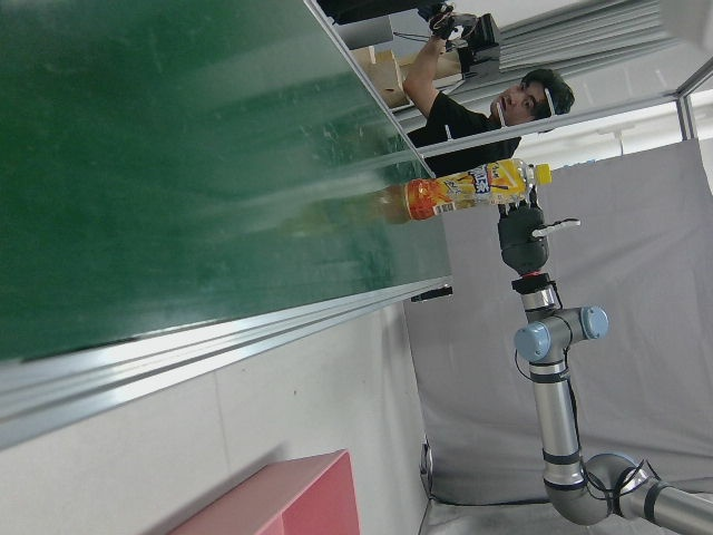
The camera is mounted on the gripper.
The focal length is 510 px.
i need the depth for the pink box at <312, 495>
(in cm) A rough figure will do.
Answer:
Approx. 65 cm.
